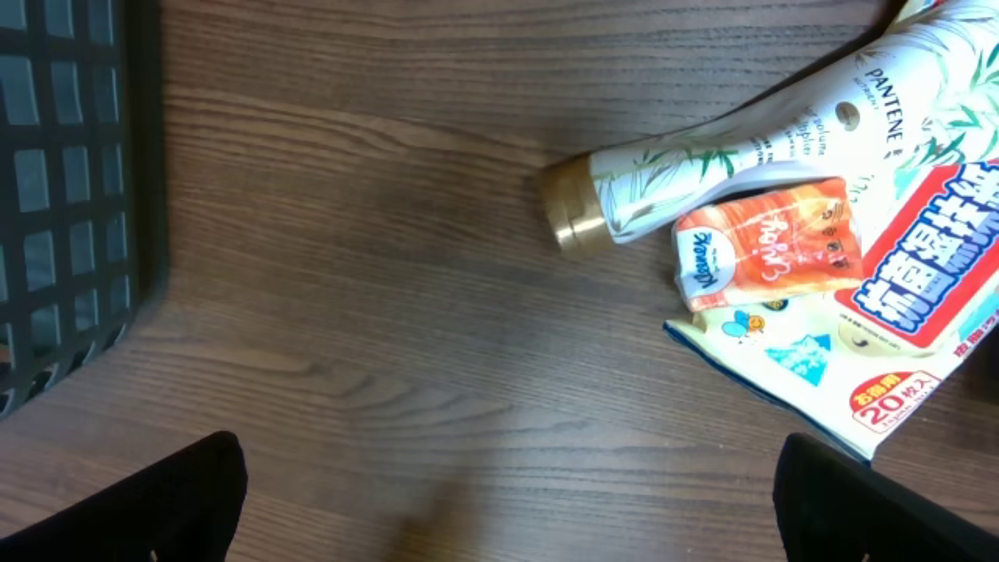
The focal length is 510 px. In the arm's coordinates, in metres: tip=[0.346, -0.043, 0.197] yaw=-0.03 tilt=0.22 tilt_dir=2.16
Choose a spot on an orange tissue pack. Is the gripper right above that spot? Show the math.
Orange tissue pack: pixel (775, 242)
Going straight down, the gripper lands at: (545, 244)
Error right in the picture ≈ 0.108 m
Error up in the picture ≈ 0.014 m
Picture right, in the arm's axes = (cos(yaw), sin(yaw)) = (cos(-0.03), sin(-0.03)) = (1.000, -0.030)
Picture up, in the arm's axes = (-sin(yaw), cos(yaw)) = (0.030, 1.000)
Move = error right × picture right + error up × picture up = 0.108 × (1.000, -0.030) + 0.014 × (0.030, 1.000) = (0.108, 0.011) m
Target = tip + move = (0.346, -0.043) + (0.108, 0.011) = (0.454, -0.032) m
Length of the move = √(0.108² + 0.011²) = 0.109 m
Lined up (within 0.02 m)? 0.109 ≥ 0.02, so no
